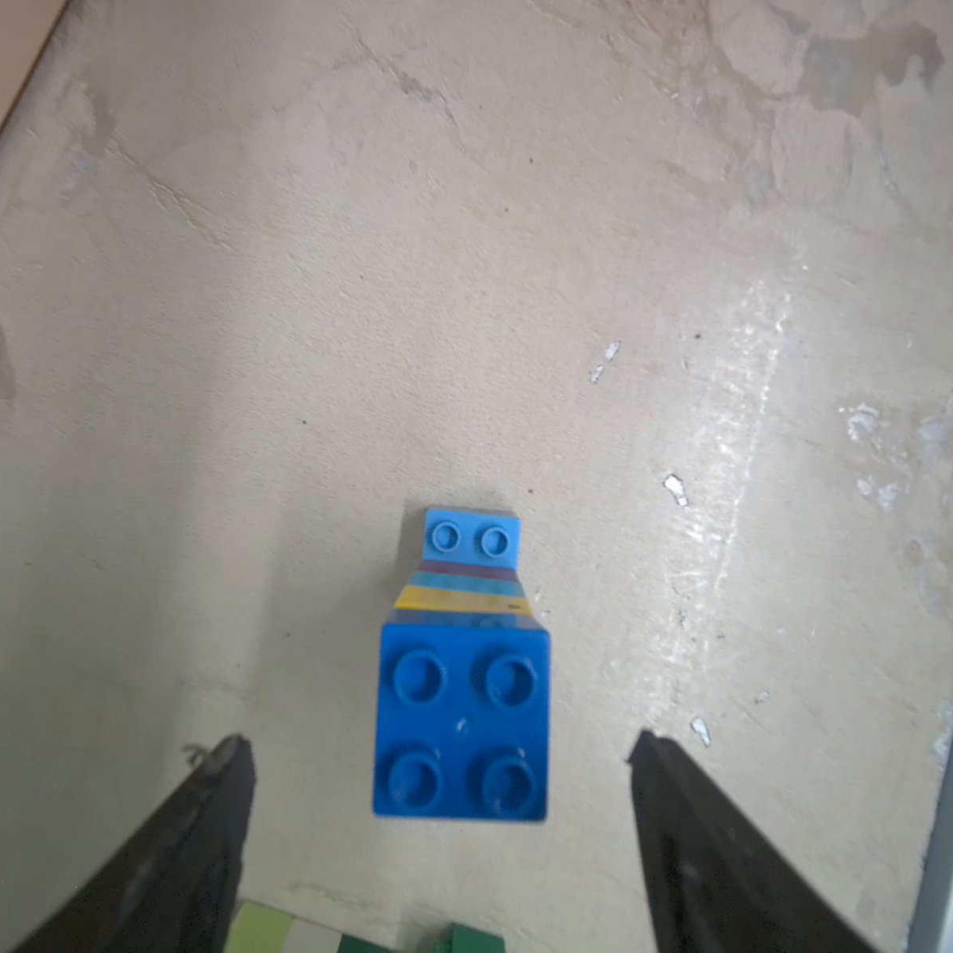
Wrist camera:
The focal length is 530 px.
What is the depth value of the light blue lego brick at (464, 538)?
17.7 cm
What's the horizontal offset of the light blue lego brick at (464, 538) from the tool tip in this view?
0.4 cm right
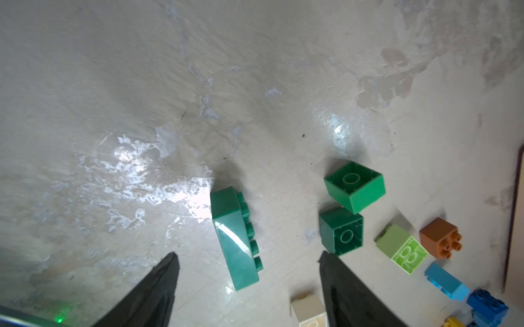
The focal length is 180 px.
What is the depth value of the dark green lego brick at (355, 185)?
14.5 cm
What's the horizontal offset of the dark green lego brick at (355, 185) from the tool tip in this view?
8.1 cm right
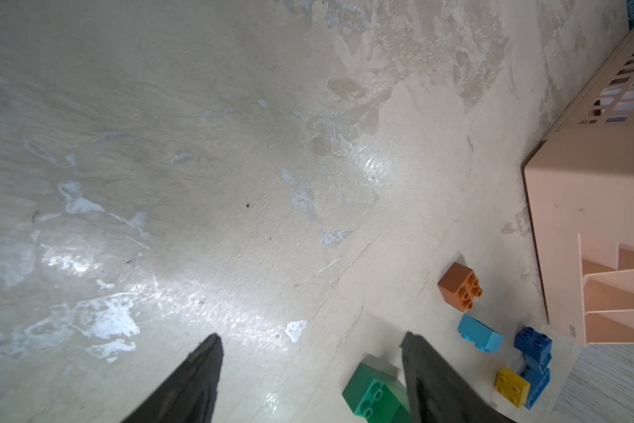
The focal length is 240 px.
What is the depth value of the yellow brick at (513, 386)?
33.7 cm
What's the horizontal offset of the orange-brown brick at (460, 287) from the tool tip in this view?
13.6 cm right
